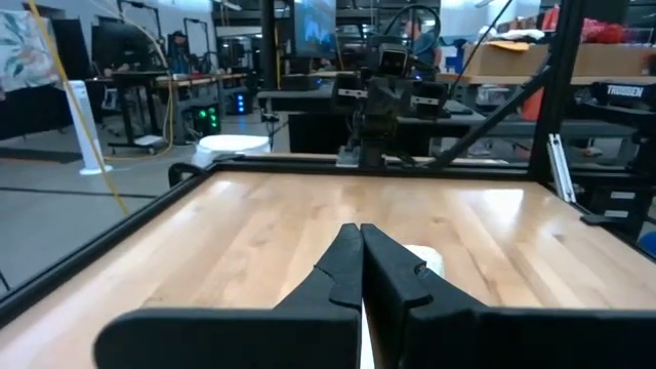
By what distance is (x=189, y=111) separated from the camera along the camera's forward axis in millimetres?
4285

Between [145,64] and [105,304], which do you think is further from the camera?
[145,64]

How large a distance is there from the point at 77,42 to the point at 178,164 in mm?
4439

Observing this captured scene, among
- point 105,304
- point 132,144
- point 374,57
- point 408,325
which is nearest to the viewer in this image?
point 408,325

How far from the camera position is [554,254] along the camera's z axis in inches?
17.36

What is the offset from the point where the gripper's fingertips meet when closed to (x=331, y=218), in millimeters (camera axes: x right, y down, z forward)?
(-9, 33, 455)

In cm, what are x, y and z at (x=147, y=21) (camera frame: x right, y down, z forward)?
(-225.1, -205.0, 402.7)

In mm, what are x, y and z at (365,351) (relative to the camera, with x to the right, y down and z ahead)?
(30, 140, 284)

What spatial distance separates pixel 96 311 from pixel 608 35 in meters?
2.893

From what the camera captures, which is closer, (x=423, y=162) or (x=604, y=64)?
(x=423, y=162)

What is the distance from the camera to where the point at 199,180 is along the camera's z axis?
73.8 cm

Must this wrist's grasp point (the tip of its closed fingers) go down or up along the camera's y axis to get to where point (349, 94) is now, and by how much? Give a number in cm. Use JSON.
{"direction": "up", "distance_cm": 18.3}

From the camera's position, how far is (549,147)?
27.27 inches

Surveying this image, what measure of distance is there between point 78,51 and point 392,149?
469.5cm

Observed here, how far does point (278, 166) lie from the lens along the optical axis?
0.820 m

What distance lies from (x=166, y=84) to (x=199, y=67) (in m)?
0.618

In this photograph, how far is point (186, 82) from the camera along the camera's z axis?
3.983 m

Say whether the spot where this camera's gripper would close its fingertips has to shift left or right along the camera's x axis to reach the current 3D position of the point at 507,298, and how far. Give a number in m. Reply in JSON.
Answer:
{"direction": "right", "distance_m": 0.181}

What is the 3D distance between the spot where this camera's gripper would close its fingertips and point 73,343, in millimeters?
328

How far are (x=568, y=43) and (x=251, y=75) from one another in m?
4.571

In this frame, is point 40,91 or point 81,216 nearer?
point 81,216

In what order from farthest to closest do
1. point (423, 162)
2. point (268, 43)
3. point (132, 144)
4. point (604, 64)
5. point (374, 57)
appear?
point (132, 144) → point (604, 64) → point (268, 43) → point (423, 162) → point (374, 57)

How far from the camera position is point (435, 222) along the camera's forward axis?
0.542 metres

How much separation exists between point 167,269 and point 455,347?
0.447 m

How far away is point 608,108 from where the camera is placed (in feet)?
2.470

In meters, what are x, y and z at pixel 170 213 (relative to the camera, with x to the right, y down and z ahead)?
(-0.284, 0.045, 0.587)

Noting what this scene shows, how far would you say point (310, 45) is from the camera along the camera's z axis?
1275 millimetres
